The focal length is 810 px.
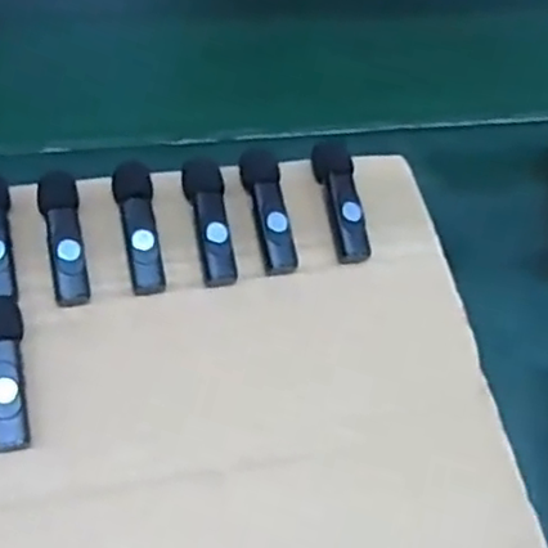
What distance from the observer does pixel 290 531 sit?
1.128 feet

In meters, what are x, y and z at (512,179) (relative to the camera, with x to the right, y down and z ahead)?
(0.144, -0.058, 0.501)

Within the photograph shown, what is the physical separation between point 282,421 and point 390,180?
0.140 metres

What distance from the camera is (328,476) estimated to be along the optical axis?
35.9 cm

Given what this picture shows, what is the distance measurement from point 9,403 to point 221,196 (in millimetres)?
139

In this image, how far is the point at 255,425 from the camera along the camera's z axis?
363 millimetres

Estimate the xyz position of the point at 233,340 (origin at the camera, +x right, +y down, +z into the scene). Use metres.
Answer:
(-0.019, 0.030, 0.375)

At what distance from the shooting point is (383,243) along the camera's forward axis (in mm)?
407

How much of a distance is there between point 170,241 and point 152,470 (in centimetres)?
10.5

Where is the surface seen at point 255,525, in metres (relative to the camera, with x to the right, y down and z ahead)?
(-0.008, 0.104, 0.343)

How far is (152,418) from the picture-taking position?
1.161 feet

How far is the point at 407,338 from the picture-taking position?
1.284 feet

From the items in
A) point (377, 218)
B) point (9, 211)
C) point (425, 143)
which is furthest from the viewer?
point (425, 143)

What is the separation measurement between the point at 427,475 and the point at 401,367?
0.162ft

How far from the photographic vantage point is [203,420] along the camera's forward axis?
0.359 m

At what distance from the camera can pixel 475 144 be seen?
20.11 inches

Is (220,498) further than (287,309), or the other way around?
(287,309)

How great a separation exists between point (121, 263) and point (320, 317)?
9.7 centimetres

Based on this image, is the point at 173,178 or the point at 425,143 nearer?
the point at 173,178

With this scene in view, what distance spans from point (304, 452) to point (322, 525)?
31 mm

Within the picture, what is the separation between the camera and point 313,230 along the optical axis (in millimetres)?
401

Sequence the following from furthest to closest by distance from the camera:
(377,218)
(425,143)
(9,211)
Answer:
(425,143) → (377,218) → (9,211)

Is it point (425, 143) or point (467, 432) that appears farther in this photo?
point (425, 143)
